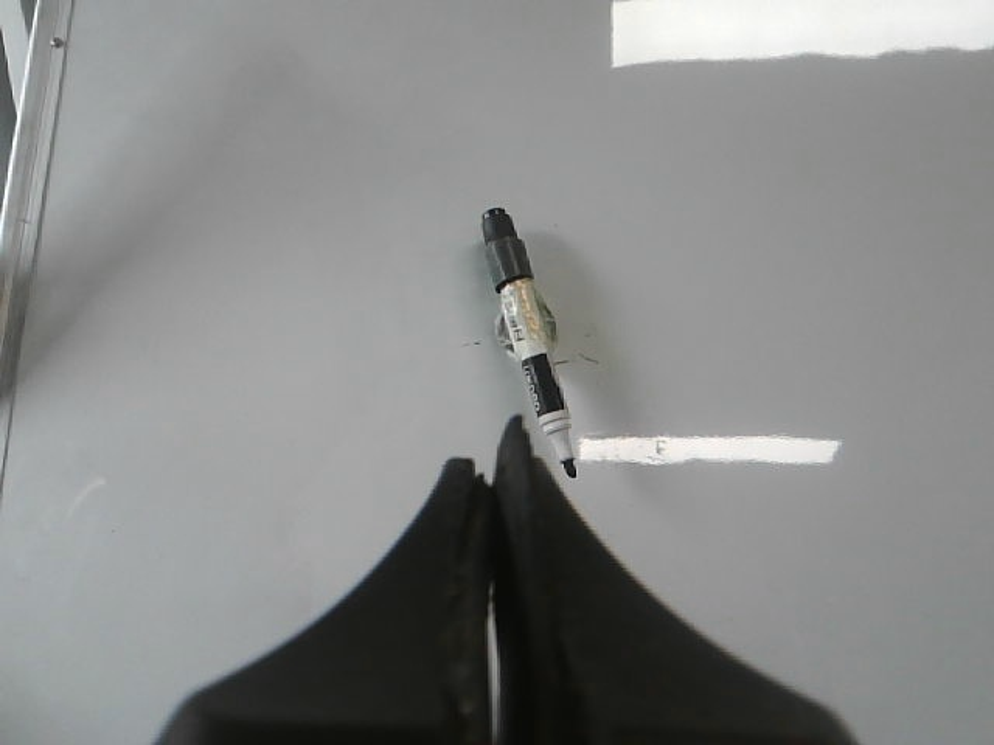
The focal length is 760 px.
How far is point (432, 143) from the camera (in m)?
0.41
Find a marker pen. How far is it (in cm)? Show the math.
Pixel: (508, 264)
Edge pixels: (493, 208), (565, 472)
Size in pixels = √((565 - 493)² + (472 - 208)²) = 274 px
Physical size ≈ 13.4 cm
Depth = focal length · physical size / size in pixels = 760 · 13.4 / 274 = 37.2 cm
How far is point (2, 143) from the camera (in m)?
0.41
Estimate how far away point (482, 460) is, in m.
0.37
